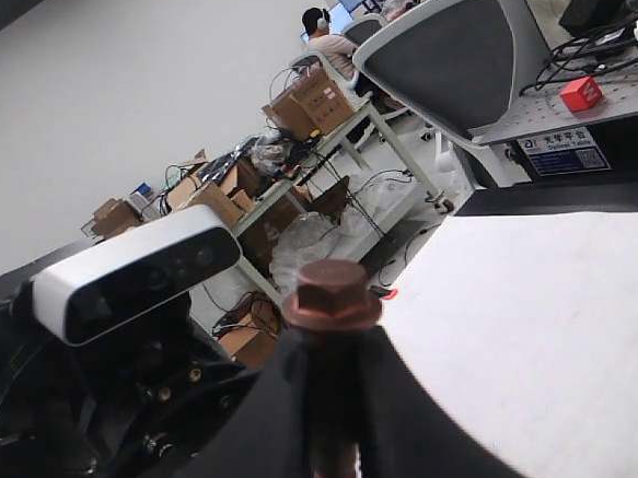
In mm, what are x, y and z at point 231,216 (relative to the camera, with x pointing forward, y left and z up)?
(2413, 395, 104)

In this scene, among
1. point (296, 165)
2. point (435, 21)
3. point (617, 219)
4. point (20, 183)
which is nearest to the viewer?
point (617, 219)

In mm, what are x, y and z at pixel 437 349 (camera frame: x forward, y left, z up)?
(602, -133, -124)

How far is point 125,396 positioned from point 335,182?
296.6 centimetres

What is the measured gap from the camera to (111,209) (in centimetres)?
336.3

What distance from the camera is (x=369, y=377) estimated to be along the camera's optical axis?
10.1cm

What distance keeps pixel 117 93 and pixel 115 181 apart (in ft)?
1.845

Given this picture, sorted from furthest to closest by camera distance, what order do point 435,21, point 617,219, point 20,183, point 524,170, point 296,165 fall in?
point 20,183 > point 296,165 > point 435,21 > point 524,170 > point 617,219

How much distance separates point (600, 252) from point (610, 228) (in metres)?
0.038

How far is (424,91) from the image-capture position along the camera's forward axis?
1228 millimetres

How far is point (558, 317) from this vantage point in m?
0.515

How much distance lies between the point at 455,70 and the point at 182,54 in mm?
2845

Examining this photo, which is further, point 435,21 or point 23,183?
point 23,183

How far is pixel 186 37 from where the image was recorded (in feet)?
11.685

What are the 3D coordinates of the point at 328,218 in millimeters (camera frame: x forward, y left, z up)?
(3006, -56, 118)

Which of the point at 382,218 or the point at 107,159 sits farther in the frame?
the point at 107,159

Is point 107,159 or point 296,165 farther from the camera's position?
point 107,159

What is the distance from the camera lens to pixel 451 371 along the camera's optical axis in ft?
1.825

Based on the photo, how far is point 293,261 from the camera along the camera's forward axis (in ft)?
9.812

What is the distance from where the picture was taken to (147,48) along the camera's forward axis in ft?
11.451

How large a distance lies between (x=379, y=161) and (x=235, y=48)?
50.93 inches

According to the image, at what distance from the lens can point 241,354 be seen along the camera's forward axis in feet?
8.595

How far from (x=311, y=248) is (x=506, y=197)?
220.4 centimetres
